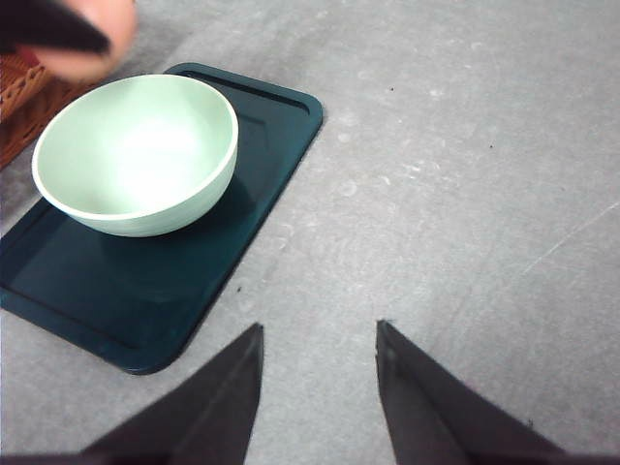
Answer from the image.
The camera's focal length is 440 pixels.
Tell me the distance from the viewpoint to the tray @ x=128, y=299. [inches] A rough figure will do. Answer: 11 in
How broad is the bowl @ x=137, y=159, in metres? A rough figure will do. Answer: 0.13 m
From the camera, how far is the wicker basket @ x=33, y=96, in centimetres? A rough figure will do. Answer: 35 cm
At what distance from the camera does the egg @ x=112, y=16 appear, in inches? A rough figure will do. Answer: 8 in
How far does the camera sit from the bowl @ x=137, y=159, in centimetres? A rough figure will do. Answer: 34 cm
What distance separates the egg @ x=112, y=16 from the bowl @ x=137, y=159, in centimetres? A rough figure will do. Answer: 14 cm
